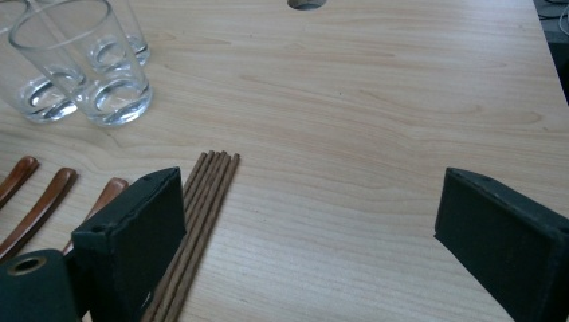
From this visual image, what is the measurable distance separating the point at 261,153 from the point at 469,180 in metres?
0.166

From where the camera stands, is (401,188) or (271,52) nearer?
(401,188)

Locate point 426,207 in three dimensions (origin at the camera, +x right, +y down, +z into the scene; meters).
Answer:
(0.095, 0.031, 0.193)

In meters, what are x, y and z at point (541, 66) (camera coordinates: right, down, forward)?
(0.230, -0.084, 0.258)

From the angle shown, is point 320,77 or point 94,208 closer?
point 94,208

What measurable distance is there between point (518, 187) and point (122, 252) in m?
0.234

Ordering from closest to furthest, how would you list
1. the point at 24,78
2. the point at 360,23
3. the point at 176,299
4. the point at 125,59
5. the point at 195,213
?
the point at 176,299
the point at 195,213
the point at 125,59
the point at 24,78
the point at 360,23

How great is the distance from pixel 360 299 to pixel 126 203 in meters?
0.142

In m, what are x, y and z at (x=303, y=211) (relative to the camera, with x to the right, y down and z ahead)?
(0.014, 0.035, 0.200)

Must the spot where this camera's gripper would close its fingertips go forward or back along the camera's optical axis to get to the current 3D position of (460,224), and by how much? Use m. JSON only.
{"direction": "back", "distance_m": 0.028}

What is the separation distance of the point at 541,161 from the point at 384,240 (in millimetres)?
130

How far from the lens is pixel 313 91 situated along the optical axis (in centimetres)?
26.7

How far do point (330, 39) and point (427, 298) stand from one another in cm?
25.8

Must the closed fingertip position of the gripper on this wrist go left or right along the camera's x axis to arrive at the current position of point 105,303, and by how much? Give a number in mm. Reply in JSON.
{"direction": "left", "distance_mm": 47}

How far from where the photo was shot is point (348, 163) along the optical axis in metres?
0.219

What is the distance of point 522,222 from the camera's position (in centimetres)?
6.5

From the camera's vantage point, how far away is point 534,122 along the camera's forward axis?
0.223m

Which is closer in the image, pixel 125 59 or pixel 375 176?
pixel 375 176

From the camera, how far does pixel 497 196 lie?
0.073 metres

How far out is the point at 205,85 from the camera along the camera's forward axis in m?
0.288

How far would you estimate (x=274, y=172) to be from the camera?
0.722 ft

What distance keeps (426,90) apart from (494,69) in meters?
0.070

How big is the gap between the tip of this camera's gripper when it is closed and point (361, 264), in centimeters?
9.3

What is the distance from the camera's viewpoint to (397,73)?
10.69 inches

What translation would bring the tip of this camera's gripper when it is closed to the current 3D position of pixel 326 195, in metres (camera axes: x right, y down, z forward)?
(0.022, 0.018, 0.093)

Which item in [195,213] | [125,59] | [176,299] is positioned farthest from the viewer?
[125,59]

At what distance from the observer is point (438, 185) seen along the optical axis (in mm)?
201
